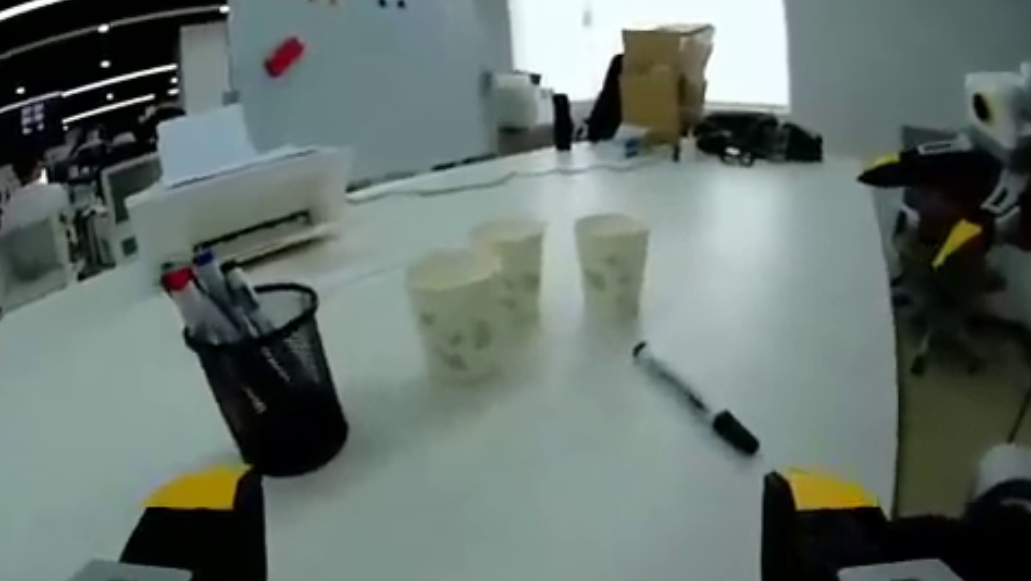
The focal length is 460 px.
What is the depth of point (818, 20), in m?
1.563
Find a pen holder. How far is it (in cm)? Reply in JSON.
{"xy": [272, 381], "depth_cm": 22.5}
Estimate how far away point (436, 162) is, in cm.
146.1
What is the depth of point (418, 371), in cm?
35.8
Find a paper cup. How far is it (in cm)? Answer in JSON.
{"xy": [455, 283], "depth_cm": 31.2}
